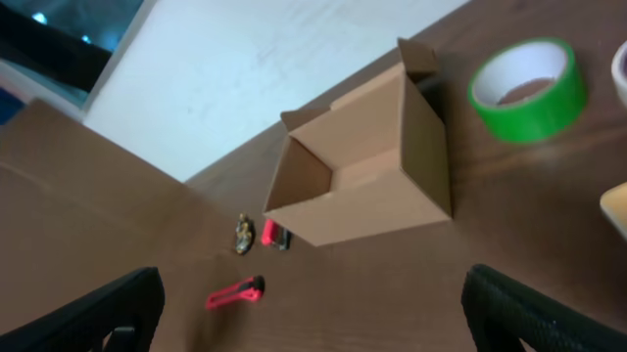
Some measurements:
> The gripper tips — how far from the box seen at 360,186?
20.1 centimeters
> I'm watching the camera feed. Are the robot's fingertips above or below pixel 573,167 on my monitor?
below
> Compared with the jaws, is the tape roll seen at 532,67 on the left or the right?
right
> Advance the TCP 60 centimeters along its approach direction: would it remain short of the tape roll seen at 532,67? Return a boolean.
false
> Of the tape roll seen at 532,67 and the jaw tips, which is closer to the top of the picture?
the tape roll seen at 532,67
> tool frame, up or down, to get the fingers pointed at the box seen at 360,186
down
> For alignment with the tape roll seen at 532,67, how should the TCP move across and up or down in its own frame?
right: 22.3 centimeters, then up: 3.7 centimeters
